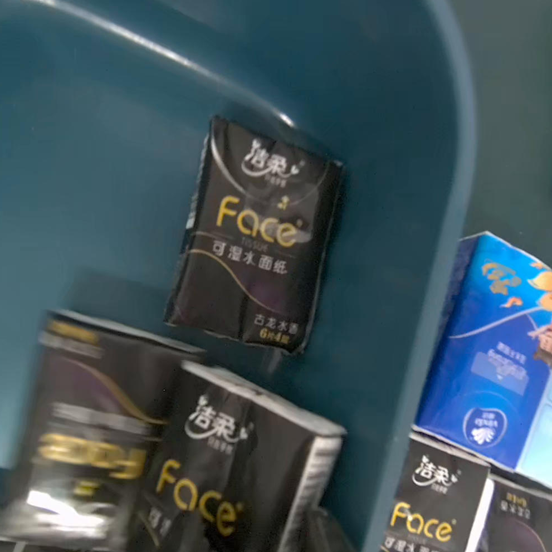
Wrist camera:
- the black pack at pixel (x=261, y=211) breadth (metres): 0.048
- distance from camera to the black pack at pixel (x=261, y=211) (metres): 0.126
